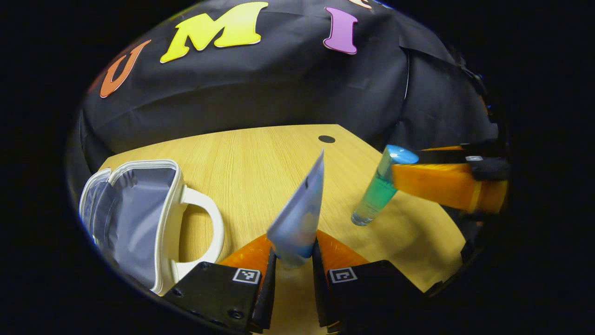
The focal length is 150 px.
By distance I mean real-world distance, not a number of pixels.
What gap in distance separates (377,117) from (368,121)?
2.35 inches

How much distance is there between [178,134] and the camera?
0.38m

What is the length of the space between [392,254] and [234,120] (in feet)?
1.84

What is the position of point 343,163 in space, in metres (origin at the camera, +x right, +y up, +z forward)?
(0.113, 0.016, 0.345)

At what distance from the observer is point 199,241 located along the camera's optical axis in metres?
0.15

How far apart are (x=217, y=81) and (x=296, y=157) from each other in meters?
0.36

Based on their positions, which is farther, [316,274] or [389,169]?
[389,169]

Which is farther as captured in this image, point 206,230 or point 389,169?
point 206,230

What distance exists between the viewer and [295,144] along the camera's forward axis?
0.40m

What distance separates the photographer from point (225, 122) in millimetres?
425

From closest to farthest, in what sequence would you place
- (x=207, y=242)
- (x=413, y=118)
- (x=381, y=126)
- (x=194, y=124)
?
(x=207, y=242), (x=194, y=124), (x=413, y=118), (x=381, y=126)

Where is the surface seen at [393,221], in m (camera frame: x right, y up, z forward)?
(0.175, -0.107, 0.211)

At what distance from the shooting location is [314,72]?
15.63 inches

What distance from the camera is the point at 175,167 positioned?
0.18 meters

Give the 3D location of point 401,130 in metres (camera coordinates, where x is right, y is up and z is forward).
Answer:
(0.497, 0.206, 0.549)

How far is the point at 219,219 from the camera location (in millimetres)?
148

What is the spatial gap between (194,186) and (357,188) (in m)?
0.33

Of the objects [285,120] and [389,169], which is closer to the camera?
[389,169]

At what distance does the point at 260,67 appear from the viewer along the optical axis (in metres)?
0.34

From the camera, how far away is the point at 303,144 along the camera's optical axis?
40.8 cm

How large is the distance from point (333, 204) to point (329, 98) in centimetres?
43.4

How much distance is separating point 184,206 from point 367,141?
73.2 centimetres

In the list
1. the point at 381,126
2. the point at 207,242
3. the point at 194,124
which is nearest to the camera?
the point at 207,242
